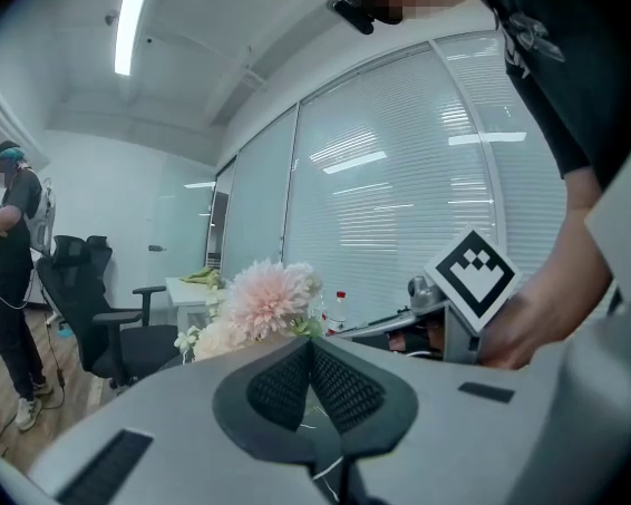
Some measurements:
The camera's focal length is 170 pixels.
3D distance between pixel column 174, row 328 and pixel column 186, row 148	9ft
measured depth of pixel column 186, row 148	7ft
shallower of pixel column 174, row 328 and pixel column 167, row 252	pixel column 174, row 328
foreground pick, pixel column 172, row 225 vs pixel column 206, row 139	pixel column 172, row 225
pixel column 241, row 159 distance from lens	6ft
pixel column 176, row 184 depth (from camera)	7ft
